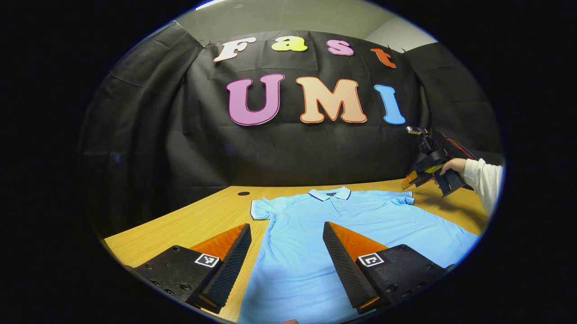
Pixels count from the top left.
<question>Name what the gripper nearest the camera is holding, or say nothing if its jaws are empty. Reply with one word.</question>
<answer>Nothing</answer>
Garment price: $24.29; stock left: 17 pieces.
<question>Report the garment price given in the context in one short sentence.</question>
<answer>The garment price is $24.29.</answer>
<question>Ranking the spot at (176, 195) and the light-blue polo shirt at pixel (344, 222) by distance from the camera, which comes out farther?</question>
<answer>The spot at (176, 195).</answer>
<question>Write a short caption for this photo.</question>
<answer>Polo shirt laid out before robot grippers</answer>
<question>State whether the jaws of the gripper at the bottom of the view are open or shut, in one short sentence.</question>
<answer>The gripper's jaws are open.</answer>
